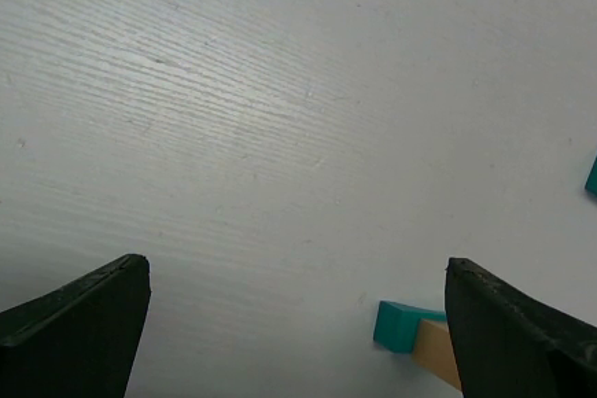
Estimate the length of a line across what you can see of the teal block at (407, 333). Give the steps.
Physical size ≈ 2.5 cm
Edge pixels: (404, 351), (413, 308)
Apparent size = √((413 - 404)² + (351 - 308)²) = 44 px
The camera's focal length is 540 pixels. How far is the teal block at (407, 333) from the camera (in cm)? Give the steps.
Distance from the camera = focal length · physical size / apparent size = 540 · 2.5 / 44 = 30.7 cm
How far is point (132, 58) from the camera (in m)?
0.262
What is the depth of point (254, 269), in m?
0.294
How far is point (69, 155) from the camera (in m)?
0.255
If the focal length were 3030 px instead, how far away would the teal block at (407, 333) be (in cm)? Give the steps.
Distance from the camera = focal length · physical size / apparent size = 3030 · 2.5 / 44 = 172.2 cm
